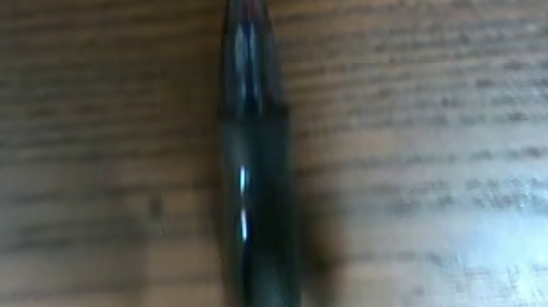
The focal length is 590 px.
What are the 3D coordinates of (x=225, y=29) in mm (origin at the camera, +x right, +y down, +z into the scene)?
(-7, -18, 87)

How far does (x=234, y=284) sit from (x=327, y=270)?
0.017m

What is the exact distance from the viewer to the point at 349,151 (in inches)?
3.77

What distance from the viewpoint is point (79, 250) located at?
0.104m

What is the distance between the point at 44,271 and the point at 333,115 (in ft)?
0.197

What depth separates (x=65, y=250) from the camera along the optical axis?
0.343 ft

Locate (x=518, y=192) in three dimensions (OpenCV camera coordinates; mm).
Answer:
(41, 7, 98)

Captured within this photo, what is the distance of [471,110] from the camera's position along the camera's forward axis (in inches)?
3.65

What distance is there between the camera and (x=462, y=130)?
0.094m

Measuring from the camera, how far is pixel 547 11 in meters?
0.086

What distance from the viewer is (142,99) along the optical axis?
93 millimetres

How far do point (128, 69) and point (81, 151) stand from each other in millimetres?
17

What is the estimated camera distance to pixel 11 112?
9.4 centimetres

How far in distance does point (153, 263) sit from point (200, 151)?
0.024m

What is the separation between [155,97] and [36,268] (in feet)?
0.134

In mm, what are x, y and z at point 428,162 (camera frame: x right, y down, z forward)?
(25, 1, 96)

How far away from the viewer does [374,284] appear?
4.16 inches

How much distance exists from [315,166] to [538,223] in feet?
0.131
